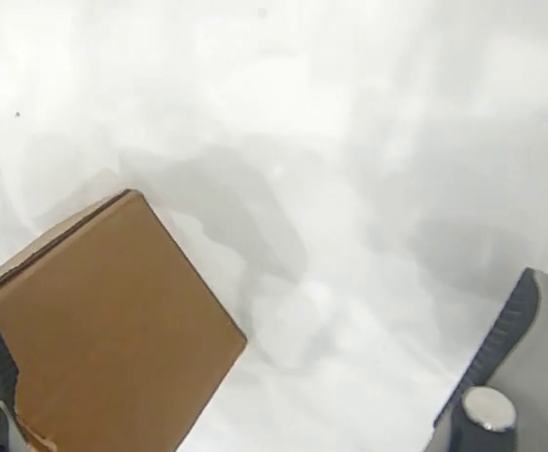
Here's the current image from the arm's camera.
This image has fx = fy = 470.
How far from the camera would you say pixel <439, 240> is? 12 centimeters.
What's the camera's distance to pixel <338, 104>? 11 centimeters.
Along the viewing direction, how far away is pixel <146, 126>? 14 centimeters.
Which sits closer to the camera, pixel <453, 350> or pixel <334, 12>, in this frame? Pixel <334, 12>.
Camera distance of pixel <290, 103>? 11 centimeters.
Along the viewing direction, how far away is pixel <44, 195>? 19 centimeters.
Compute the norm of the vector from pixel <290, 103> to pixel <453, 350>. 8 centimeters.
